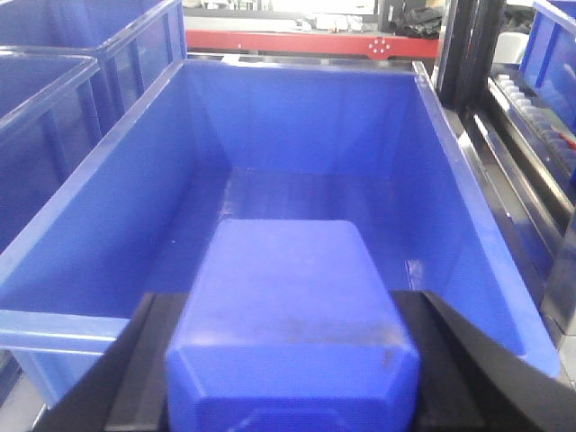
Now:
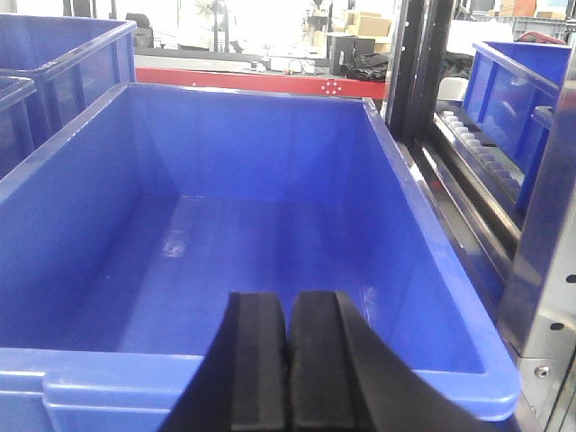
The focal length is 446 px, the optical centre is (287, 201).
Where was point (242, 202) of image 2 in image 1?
[291, 175]
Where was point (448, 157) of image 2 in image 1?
[501, 125]
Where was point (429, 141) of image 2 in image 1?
[482, 108]
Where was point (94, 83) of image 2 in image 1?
[148, 52]
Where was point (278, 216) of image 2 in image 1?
[326, 188]
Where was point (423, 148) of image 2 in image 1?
[475, 115]
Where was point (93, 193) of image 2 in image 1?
[156, 169]
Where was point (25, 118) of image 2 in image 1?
[91, 96]
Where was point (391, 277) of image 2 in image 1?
[438, 255]
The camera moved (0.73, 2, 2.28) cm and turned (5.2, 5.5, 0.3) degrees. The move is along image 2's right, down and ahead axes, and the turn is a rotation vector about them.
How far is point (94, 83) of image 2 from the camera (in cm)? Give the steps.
In image 1: (148, 52)
Lens distortion: small
With the camera's turn undone = (148, 52) rotated by (-5.2, -5.5, -0.3) degrees = (103, 92)
Disparity in x = 103 - 94 = 9 px, too small to triangulate
Depth by eye ≈ 82.8 cm
